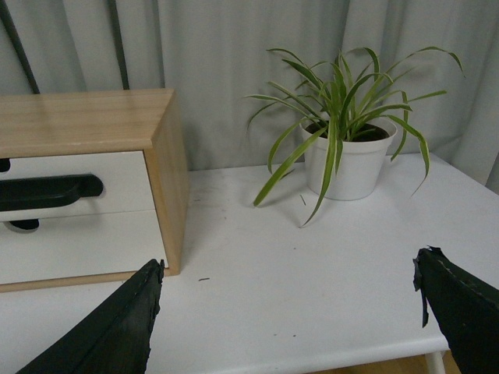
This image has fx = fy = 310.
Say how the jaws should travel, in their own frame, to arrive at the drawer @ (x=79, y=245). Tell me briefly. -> Move 23.8 cm left, 20.2 cm down and 24.4 cm forward.
